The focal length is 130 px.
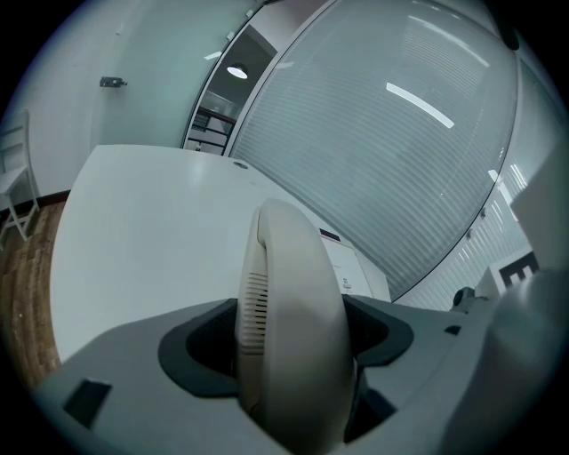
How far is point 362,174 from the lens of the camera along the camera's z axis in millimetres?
401

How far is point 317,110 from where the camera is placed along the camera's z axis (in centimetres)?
41.1

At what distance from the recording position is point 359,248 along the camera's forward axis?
1.498 ft

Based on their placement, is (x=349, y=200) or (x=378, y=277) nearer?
(x=378, y=277)

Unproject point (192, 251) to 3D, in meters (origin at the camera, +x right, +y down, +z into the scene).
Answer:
(-0.111, 0.028, 0.139)

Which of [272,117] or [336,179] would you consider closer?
[336,179]

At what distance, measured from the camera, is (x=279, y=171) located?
555mm

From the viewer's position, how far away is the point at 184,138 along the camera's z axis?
97.9cm

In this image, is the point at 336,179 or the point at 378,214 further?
the point at 336,179

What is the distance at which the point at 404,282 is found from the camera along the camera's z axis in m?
0.39

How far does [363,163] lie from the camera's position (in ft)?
1.28

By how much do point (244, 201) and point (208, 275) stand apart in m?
0.20

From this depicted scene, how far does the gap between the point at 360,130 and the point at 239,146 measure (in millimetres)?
588

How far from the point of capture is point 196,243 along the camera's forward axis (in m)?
0.15

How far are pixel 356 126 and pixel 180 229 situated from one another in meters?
0.57

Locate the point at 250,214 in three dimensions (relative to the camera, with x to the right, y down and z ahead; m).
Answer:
(-0.073, -0.029, 0.266)

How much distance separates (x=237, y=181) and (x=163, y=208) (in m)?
0.24
